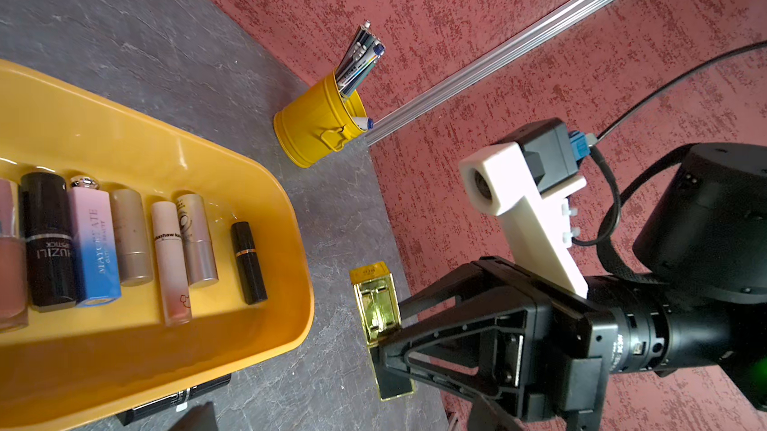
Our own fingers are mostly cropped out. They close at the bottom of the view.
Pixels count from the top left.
Q1. lateral offset of the shallow orange-yellow plastic storage box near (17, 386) from the end effector's fingertips. Measure in metres. Round it. Tell me briefly.
A1. Maybe 0.17 m to the left.

Q2. How far must the jaws travel forward to reach the level of the shallow orange-yellow plastic storage box (metres)? Round it. Tell me briefly.
A2. Looks like 0.05 m.

